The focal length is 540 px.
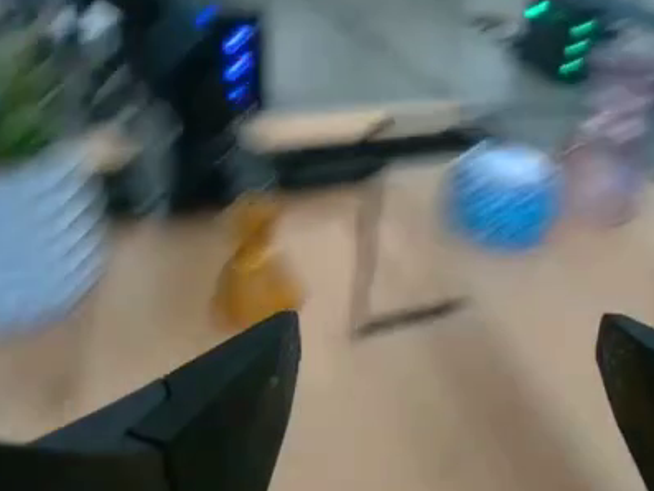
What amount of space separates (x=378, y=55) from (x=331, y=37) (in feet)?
1.300

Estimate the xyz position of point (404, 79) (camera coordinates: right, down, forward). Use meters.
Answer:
(0.459, -0.970, 3.097)

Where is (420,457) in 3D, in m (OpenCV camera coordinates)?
(0.061, 0.136, 0.339)

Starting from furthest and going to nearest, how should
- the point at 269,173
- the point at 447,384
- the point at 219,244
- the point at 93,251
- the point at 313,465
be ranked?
the point at 269,173, the point at 219,244, the point at 93,251, the point at 447,384, the point at 313,465

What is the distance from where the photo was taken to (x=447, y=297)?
456 mm

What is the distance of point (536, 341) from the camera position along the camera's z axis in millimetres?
222

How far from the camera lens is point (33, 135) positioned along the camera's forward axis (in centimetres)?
38.3

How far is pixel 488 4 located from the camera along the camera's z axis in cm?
448.8

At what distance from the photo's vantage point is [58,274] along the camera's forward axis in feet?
1.369

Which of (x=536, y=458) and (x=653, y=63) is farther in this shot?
(x=536, y=458)

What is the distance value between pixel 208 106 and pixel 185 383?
1.500 feet

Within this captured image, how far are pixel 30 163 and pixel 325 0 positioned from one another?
4324 millimetres

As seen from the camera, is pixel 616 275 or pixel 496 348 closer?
pixel 616 275

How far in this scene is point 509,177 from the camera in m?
0.267

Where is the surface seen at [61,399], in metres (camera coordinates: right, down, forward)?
(-0.170, 0.100, 0.374)

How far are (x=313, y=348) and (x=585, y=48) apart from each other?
340.3cm

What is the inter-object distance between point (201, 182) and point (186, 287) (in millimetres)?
131

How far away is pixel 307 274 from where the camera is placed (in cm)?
47.6

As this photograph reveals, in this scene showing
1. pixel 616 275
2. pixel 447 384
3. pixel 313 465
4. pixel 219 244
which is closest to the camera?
pixel 616 275

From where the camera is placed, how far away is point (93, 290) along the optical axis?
17.90 inches

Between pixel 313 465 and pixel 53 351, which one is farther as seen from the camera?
pixel 53 351

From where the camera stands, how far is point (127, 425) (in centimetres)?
6.5

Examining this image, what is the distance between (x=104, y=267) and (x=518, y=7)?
458.9 cm
